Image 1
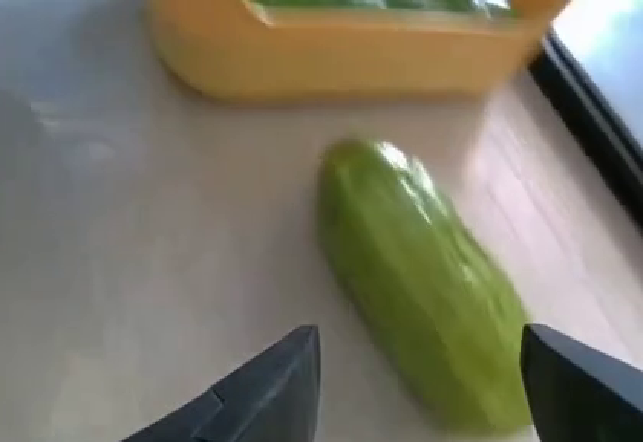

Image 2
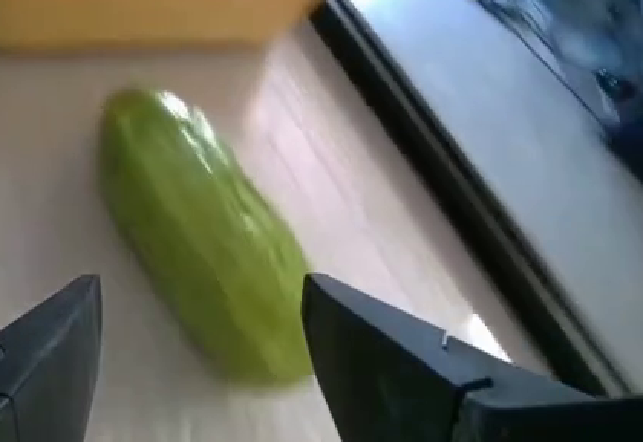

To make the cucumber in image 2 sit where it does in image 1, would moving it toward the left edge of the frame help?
No
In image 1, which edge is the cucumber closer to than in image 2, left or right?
Right
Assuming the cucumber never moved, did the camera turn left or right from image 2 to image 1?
Left
